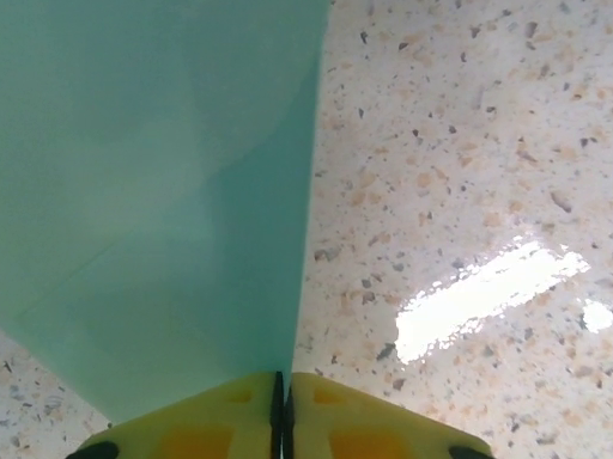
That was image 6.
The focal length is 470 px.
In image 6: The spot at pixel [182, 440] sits 0.068m from the camera.
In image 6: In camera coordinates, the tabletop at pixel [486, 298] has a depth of 0.116m.
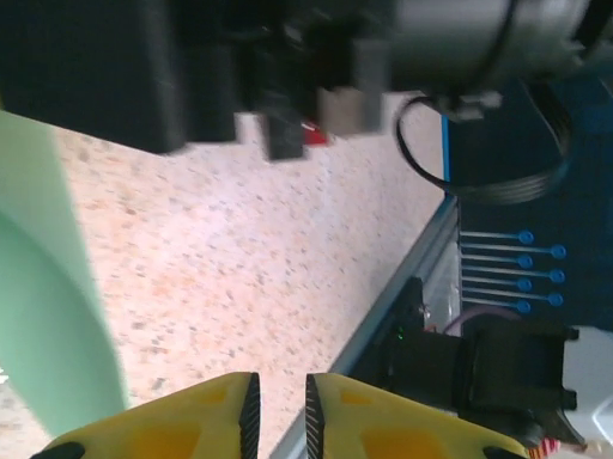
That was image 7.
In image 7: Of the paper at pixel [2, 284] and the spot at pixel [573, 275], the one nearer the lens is the paper at pixel [2, 284].
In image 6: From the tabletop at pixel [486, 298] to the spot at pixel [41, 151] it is 0.114m.
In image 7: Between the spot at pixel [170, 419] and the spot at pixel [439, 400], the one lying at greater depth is the spot at pixel [439, 400].
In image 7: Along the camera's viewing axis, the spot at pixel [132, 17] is 0.075m out.
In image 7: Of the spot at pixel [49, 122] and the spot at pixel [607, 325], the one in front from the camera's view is the spot at pixel [49, 122].
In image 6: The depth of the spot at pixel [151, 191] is 0.110m.
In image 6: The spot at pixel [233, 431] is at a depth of 0.066m.
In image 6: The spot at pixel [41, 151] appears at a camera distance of 0.108m.
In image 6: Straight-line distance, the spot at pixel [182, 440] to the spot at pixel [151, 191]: 0.062m.
